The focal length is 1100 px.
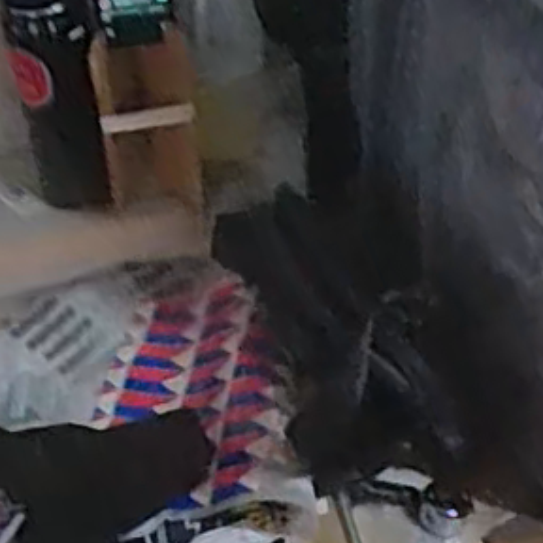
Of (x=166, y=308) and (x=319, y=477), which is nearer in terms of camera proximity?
(x=319, y=477)

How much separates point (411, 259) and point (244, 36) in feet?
1.17

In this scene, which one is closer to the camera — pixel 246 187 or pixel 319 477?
pixel 319 477

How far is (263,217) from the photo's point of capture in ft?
3.69

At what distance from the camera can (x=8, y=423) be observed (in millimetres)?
1119

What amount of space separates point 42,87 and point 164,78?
0.12m

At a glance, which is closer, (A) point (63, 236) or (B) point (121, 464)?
(B) point (121, 464)

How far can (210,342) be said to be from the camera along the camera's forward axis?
1.17m

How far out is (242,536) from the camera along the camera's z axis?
3.198 feet

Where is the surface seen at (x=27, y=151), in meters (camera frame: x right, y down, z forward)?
(-0.256, -0.125, 1.185)

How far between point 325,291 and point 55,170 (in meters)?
0.32

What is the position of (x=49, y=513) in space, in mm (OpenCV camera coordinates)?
(-212, 232, 1050)

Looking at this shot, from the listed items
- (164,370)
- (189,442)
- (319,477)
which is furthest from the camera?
(164,370)

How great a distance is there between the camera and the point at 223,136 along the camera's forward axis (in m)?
1.19

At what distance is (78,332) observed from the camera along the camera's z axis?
46.87 inches

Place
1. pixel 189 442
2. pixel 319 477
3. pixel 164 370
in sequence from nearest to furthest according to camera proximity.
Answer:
pixel 319 477
pixel 189 442
pixel 164 370

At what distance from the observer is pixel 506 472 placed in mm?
984

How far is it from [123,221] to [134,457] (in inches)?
10.84

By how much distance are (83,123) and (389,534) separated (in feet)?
1.66

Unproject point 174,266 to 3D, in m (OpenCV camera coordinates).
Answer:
(-0.108, -0.005, 1.242)

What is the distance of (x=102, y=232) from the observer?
1.22 m

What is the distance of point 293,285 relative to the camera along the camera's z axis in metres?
1.12

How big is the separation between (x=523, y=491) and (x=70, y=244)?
56.0 centimetres
